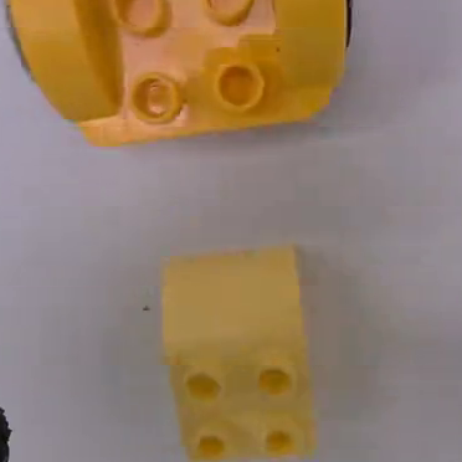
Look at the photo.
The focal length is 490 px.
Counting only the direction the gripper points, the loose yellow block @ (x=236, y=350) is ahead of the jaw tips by 1.8 cm.
